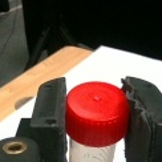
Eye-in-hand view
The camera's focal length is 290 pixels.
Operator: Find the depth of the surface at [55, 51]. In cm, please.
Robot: That's 168.2 cm.
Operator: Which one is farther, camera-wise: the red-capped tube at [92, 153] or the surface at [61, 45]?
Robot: The surface at [61, 45] sits farther back.
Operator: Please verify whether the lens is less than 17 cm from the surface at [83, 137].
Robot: Yes.
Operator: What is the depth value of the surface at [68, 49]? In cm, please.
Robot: Close to 71.5 cm.
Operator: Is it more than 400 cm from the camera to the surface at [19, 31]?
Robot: No.
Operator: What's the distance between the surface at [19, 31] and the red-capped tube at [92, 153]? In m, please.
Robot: approx 2.366 m
